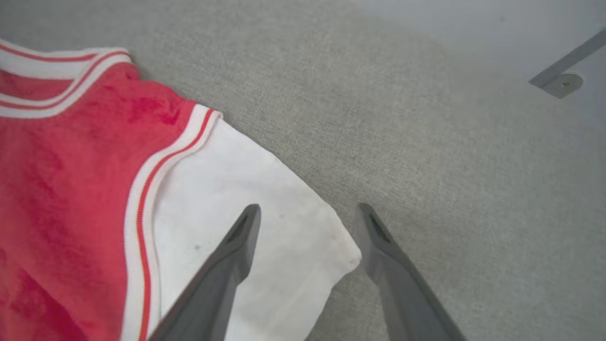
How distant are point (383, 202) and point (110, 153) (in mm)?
170

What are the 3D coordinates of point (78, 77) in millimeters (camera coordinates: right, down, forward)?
(-148, -61, 148)

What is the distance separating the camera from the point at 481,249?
155 millimetres

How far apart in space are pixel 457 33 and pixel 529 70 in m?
0.127

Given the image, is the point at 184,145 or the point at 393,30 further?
the point at 393,30

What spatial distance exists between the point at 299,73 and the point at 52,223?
0.574ft

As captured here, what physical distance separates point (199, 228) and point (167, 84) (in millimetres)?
102

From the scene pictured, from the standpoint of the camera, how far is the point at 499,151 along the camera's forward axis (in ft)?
0.579

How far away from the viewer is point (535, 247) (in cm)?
16.1

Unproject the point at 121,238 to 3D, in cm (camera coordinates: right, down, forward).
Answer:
(-9.6, 3.6, 12.2)

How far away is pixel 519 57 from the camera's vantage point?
319 mm

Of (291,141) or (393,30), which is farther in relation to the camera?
(393,30)

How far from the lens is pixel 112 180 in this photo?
0.426ft

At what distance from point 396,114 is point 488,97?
0.292ft

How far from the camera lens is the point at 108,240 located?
0.122 meters

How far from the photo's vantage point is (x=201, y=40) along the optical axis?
17.2cm

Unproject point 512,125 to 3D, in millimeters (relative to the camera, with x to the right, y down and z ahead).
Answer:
(173, -37, 186)

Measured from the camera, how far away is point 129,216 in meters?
0.124

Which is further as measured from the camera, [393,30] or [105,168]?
[393,30]

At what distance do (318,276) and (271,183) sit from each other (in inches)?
2.38

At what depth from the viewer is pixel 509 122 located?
0.610ft
